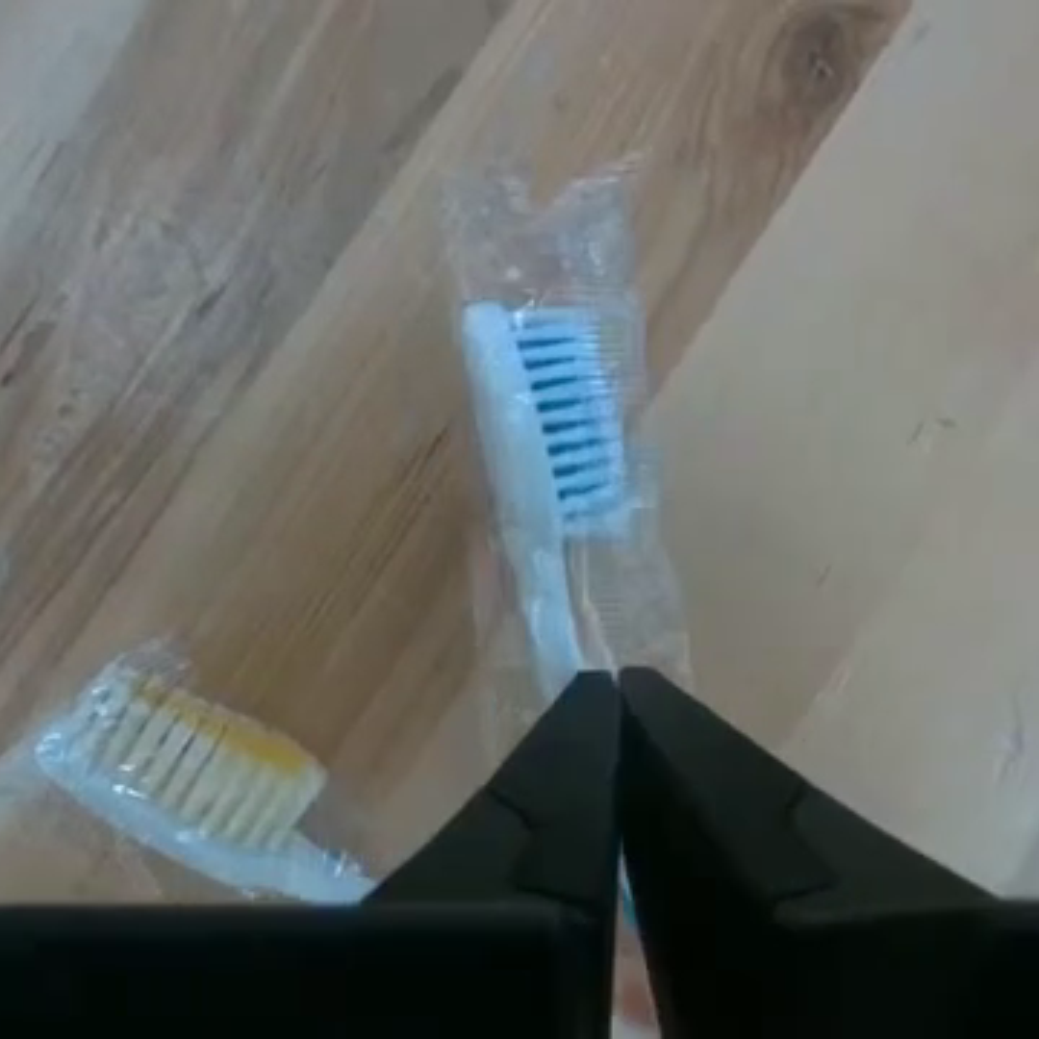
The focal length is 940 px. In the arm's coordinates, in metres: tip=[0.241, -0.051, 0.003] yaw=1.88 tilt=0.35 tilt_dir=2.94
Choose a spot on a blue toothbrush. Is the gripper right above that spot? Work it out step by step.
Blue toothbrush: at (552, 494)
Where the gripper would land: (595, 668)
Gap right in the image ≈ -0.007 m
Gap up in the image ≈ 0.022 m
Image right, in the arm's axes = (cos(yaw), sin(yaw)) = (cos(1.88), sin(1.88)) = (-0.304, 0.953)
Image up, in the arm's axes = (-sin(yaw), cos(yaw)) = (-0.953, -0.304)
Move = gap right * image right + gap up * image up = -0.007 * (-0.304, 0.953) + 0.022 * (-0.953, -0.304) = (-0.019, -0.013) m
Goal = tip + move = (0.241, -0.051) + (-0.019, -0.013) = (0.222, -0.064) m
Length of the move = sqrt((-0.019)^2 + (-0.013)^2) = 0.023 m
Lined up (within 0.02 m)? 0.023 >= 0.02, so no
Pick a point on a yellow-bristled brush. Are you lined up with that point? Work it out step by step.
Yellow-bristled brush: at (197, 757)
Where the gripper would land: (595, 668)
Gap right in the image ≈ -0.050 m
Gap up in the image ≈ -0.009 m
Image right, in the arm's axes = (cos(yaw), sin(yaw)) = (cos(1.88), sin(1.88)) = (-0.304, 0.953)
Image up, in the arm's axes = (-sin(yaw), cos(yaw)) = (-0.953, -0.304)
Move = gap right * image right + gap up * image up = -0.050 * (-0.304, 0.953) + (-0.009) * (-0.953, -0.304) = (0.024, -0.045) m
Goal = tip + move = (0.241, -0.051) + (0.024, -0.045) = (0.265, -0.096) m
Length of the move = sqrt(0.024^2 + (-0.045)^2) = 0.051 m
Lined up (within 0.02 m)? 0.051 >= 0.02, so no
